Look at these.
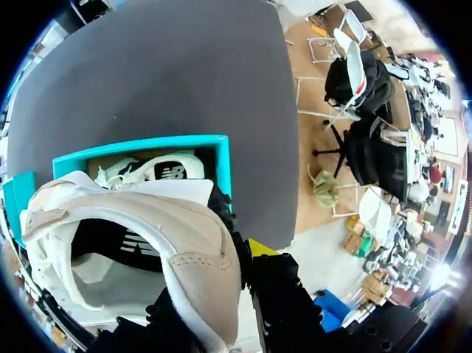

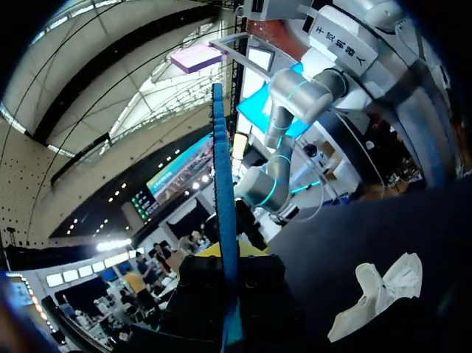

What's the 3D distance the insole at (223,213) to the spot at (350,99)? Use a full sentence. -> Measured in 3D, the distance from the insole at (223,213) to the spot at (350,99) is 72.3 cm.
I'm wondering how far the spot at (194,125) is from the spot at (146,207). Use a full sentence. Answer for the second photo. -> The straight-line distance between the spot at (146,207) and the spot at (194,125) is 415.8 cm.
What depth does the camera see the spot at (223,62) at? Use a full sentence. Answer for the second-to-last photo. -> The spot at (223,62) appears at a camera distance of 32.6 cm.
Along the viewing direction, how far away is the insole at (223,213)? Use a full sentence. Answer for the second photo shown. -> In camera coordinates, the insole at (223,213) has a depth of 6.6 cm.
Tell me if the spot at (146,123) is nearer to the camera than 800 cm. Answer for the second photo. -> yes
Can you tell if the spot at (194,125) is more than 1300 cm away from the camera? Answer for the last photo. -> no
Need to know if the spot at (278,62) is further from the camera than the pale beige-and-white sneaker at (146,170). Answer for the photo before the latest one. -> yes
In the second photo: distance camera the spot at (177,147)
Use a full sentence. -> The estimated depth of the spot at (177,147) from the camera is 635.3 cm.
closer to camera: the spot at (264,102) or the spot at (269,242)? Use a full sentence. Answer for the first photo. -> Between the spot at (264,102) and the spot at (269,242), the one closer to the camera is the spot at (264,102).
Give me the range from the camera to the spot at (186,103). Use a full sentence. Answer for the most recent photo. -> In camera coordinates, the spot at (186,103) has a depth of 524.0 cm.
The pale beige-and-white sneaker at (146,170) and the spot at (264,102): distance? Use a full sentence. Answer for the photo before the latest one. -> Between the pale beige-and-white sneaker at (146,170) and the spot at (264,102), the distance is 32.2 cm.
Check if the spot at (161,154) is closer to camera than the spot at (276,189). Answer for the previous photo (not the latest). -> yes
